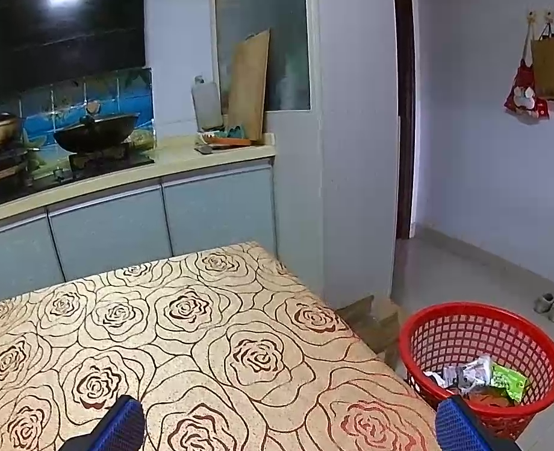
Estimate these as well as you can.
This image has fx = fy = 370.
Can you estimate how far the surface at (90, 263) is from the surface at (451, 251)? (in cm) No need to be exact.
211 centimetres
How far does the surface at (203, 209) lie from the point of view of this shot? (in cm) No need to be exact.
118 centimetres
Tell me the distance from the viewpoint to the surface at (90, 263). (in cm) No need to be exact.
103 centimetres
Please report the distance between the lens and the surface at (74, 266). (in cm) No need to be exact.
101 centimetres
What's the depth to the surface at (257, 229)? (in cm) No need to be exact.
129 centimetres
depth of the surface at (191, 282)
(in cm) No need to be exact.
54 centimetres
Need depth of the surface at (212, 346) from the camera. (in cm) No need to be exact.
38 centimetres
